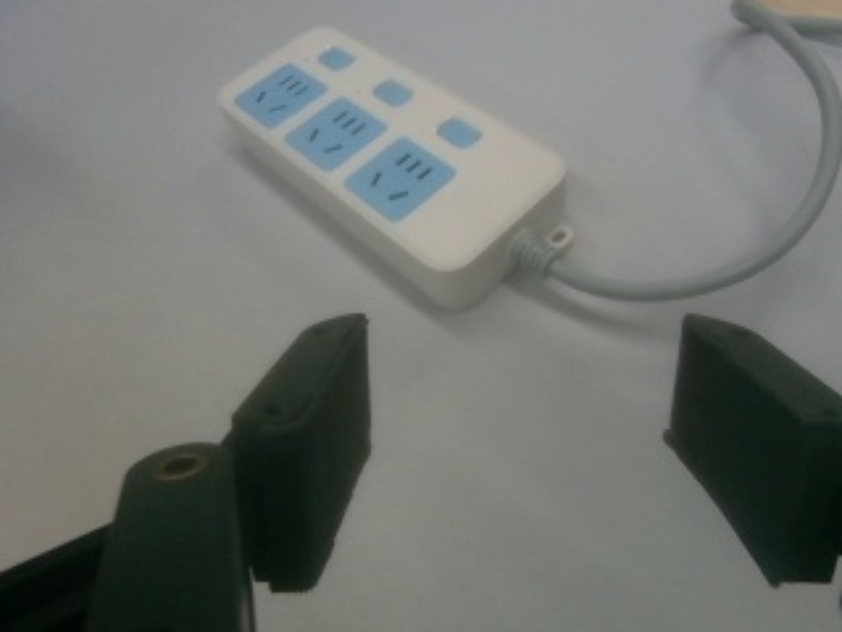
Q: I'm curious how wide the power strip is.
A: Roughly 0.074 metres.
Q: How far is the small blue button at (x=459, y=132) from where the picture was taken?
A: Roughly 0.236 metres.
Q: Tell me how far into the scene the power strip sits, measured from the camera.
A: Roughly 0.223 metres.
